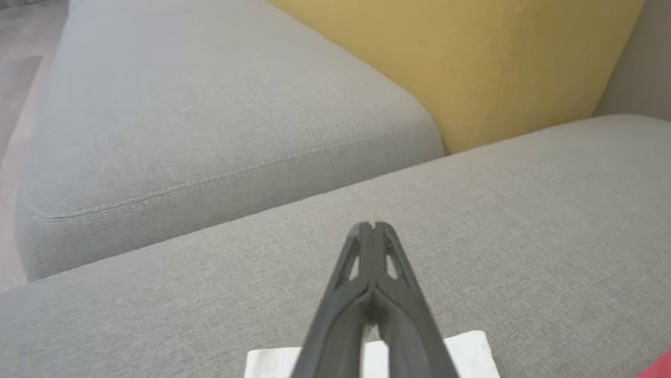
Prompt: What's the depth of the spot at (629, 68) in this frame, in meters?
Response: 0.591 meters.

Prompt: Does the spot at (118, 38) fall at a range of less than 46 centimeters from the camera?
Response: No.

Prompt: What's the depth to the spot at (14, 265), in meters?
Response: 0.759 meters.

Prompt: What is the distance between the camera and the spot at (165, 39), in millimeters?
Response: 724 millimeters.

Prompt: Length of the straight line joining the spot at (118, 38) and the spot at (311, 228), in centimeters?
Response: 69.4 centimeters.

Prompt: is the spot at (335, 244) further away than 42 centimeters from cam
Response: No.

